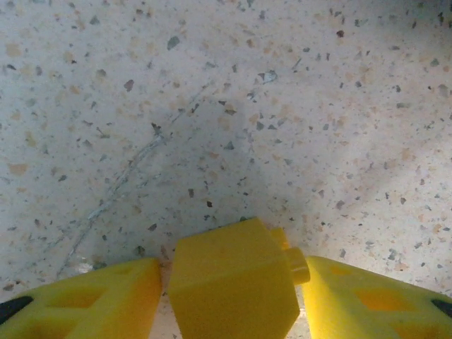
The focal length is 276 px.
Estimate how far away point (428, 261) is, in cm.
10.3
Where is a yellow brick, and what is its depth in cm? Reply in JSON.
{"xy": [229, 282], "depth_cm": 6.5}
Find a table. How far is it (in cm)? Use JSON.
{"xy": [211, 106], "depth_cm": 8.8}
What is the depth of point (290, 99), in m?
0.090
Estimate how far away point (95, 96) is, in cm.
8.4
